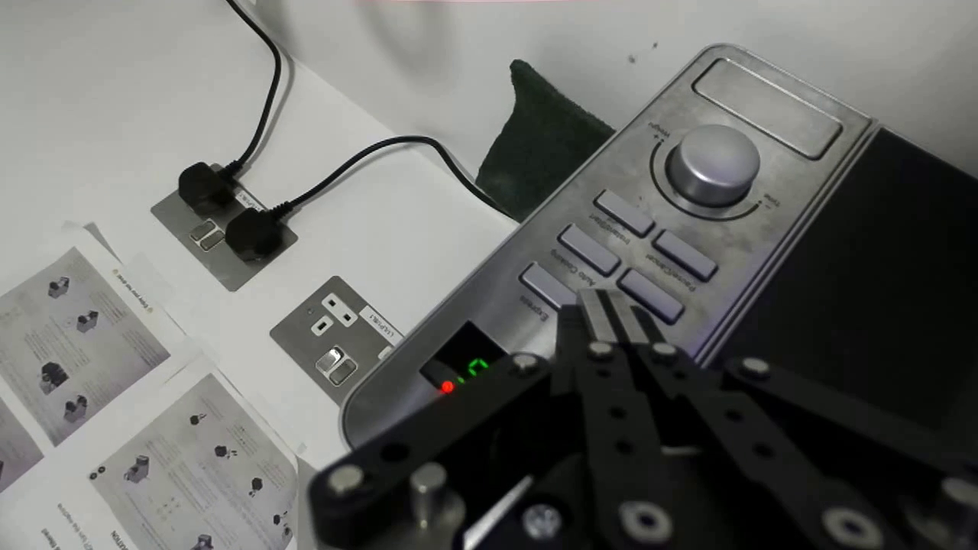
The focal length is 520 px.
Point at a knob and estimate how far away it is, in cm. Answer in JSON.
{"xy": [716, 165], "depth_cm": 19.6}
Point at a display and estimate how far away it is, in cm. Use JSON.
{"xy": [474, 348], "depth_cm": 17.5}
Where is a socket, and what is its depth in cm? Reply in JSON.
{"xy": [316, 325], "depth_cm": 50.5}
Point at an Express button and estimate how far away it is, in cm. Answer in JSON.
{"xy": [547, 286], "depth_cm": 18.4}
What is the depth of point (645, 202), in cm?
20.1
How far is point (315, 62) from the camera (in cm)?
61.6
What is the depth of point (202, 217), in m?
0.560
